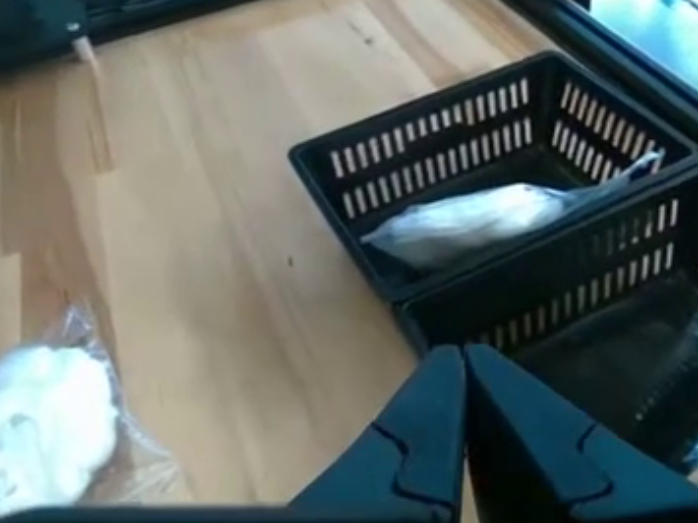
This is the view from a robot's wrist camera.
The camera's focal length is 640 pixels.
**Question:** Tell me how far into the scene the point at (132,50) sits, measured from the camera. Give it in inches.
**Answer:** 20.0 inches.

**Question:** Depth-wise, which is further back, the point at (693,4) or the point at (262,85)?
**Answer:** The point at (693,4).

**Question:** I want to know how far the point at (221,244) is from the camera. Give it in inches.
**Answer:** 13.6 inches.

**Question:** Which one is more distant from the lens: the point at (565,307) or the point at (118,99)?
**Answer:** The point at (118,99).

**Question:** What is the Euclidean distance between the point at (451,116) and the point at (118,99) in inches?
**Answer:** 10.1 inches.

**Question:** Estimate the distance between the camera and the point at (451,116). Give it in inches.
**Answer:** 12.8 inches.

